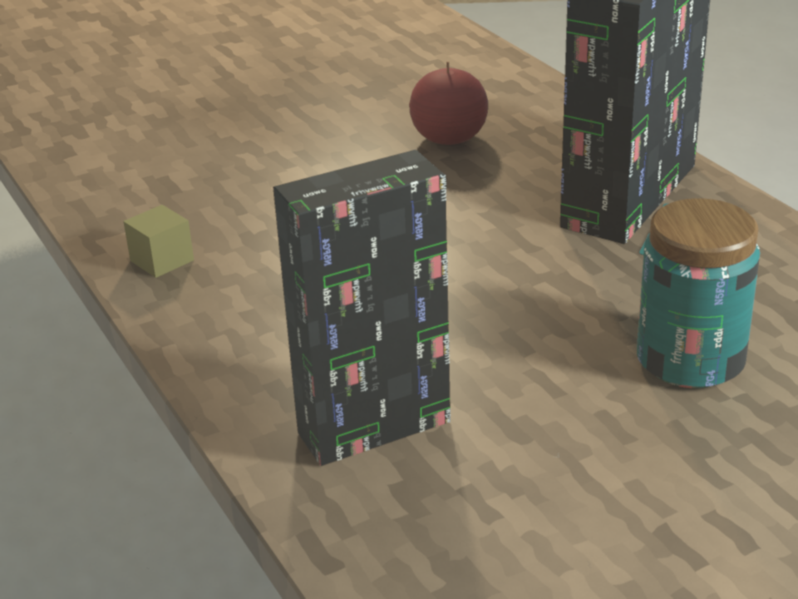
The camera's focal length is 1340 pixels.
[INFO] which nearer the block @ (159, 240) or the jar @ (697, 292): The jar
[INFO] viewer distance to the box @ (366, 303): 0.801 meters
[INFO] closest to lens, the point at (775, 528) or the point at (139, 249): The point at (775, 528)
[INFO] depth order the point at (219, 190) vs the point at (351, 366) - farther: The point at (219, 190)
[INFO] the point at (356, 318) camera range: 0.803 meters
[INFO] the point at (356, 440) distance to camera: 0.851 meters
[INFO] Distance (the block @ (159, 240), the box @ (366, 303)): 0.290 meters
